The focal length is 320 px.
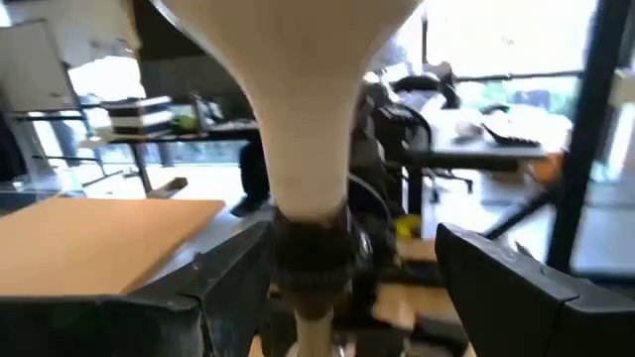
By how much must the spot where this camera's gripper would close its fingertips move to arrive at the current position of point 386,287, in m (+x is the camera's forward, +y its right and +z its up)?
(0.579, 0.132, -0.208)

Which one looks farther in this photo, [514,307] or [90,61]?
[90,61]

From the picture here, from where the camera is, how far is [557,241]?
574 mm

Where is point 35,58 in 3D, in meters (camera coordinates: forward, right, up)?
(2.987, -2.681, 1.160)

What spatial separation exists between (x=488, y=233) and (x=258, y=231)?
675 mm

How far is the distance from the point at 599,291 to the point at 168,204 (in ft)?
3.59

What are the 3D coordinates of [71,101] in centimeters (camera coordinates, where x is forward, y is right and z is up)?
(312.7, -244.9, 78.6)

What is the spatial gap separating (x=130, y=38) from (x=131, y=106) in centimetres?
165.0

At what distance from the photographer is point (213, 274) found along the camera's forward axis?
0.226 feet

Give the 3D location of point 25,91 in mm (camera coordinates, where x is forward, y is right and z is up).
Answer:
(3092, -2873, 873)

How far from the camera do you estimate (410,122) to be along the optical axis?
860 millimetres

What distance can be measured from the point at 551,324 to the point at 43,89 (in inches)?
164.65

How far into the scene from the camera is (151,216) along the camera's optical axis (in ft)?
3.10

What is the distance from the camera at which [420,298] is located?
65.0cm

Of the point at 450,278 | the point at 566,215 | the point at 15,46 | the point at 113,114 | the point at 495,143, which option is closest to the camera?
the point at 450,278

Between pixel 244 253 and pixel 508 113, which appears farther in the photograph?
pixel 508 113

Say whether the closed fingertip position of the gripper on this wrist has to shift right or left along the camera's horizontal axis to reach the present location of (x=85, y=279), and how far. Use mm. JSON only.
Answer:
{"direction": "left", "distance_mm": 508}

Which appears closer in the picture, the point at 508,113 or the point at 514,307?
the point at 514,307

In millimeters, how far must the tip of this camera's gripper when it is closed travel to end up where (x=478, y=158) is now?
813

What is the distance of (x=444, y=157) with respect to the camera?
32.79 inches

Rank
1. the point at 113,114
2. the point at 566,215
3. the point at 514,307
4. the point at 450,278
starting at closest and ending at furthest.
the point at 514,307 → the point at 450,278 → the point at 566,215 → the point at 113,114

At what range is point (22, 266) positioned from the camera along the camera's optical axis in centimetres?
73.5

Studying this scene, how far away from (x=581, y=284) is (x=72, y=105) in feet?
13.26

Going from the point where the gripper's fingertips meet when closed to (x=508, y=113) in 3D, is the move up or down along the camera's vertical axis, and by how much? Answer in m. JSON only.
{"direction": "up", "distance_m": 0.234}

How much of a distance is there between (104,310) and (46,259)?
0.97 metres

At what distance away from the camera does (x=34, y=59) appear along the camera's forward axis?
2993mm

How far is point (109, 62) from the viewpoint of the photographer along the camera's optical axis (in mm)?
3187
